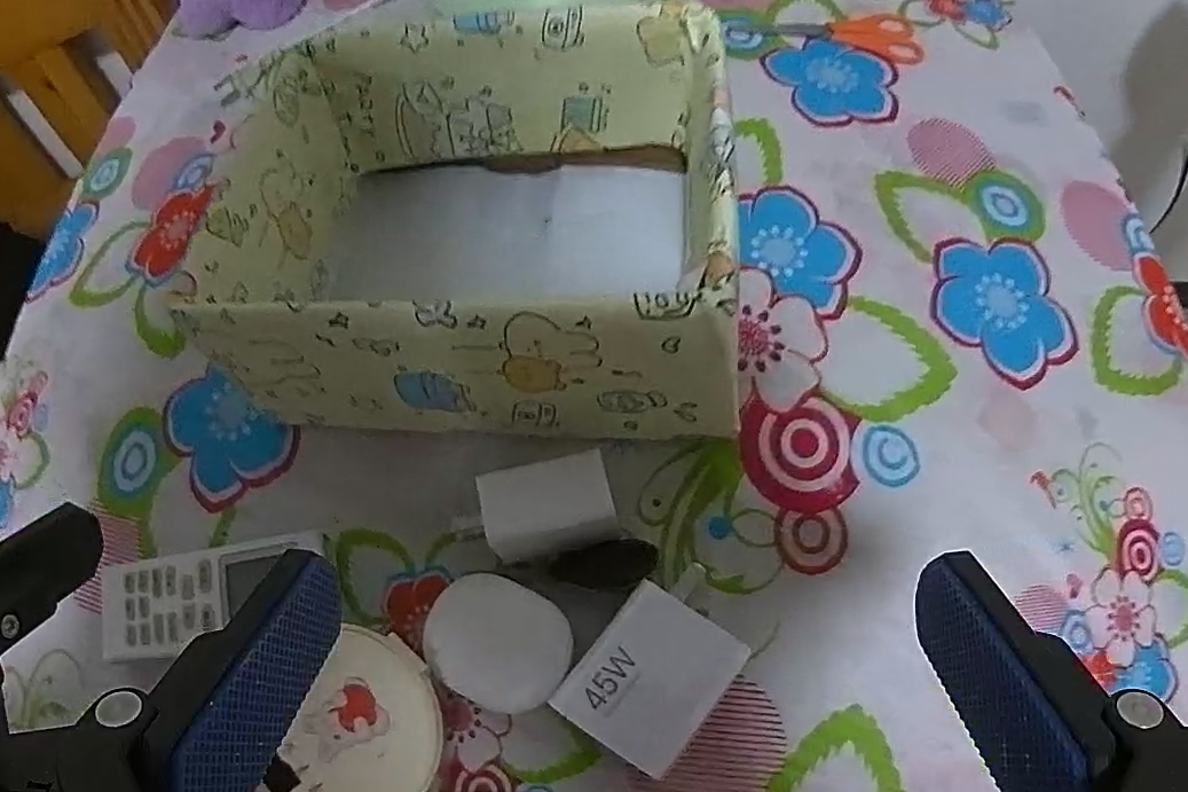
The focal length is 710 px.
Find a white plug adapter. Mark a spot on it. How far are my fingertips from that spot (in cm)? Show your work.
Where the fingertips would meet: at (632, 552), depth ≈ 12.9 cm
White plug adapter: at (545, 503), depth ≈ 23.4 cm
Ahead = object depth - fingertip depth = 23.4 - 12.9 = 10.5 cm
Right of the fingertips ≈ -2.8 cm
Down from the fingertips ≈ 1.3 cm
Straight-line distance = sqrt(ahead^2 + right^2 + down^2) = sqrt(10.5^2 + (-2.8)^2 + 1.3^2) = 10.9 cm
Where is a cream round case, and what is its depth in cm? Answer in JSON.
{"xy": [362, 732], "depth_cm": 19.5}
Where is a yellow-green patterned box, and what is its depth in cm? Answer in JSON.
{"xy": [462, 363], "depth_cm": 22.2}
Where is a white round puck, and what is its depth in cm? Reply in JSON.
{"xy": [498, 640], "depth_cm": 23.1}
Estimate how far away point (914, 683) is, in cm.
22.8
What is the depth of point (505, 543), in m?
0.23
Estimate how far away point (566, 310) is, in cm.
19.8
